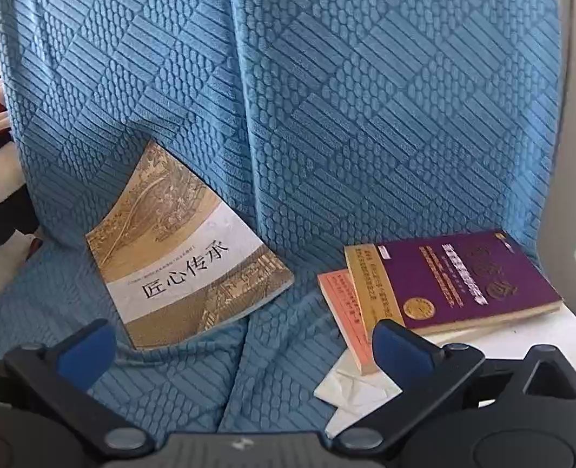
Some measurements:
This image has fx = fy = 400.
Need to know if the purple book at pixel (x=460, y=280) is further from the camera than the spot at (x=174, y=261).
no

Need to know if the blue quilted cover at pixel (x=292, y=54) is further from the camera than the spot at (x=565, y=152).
no

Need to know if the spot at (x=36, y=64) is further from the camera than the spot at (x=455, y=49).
yes

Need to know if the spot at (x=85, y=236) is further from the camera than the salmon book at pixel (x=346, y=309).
yes

